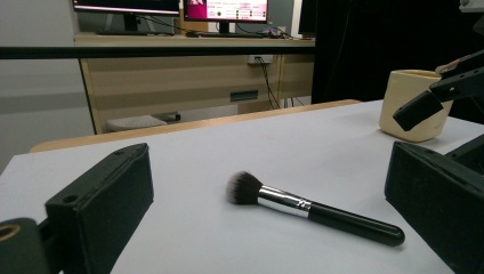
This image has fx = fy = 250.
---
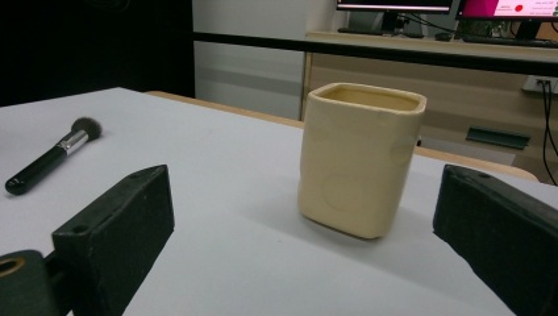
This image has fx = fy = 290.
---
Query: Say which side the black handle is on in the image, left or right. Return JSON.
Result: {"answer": "left"}
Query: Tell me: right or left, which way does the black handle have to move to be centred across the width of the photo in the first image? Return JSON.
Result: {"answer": "left"}
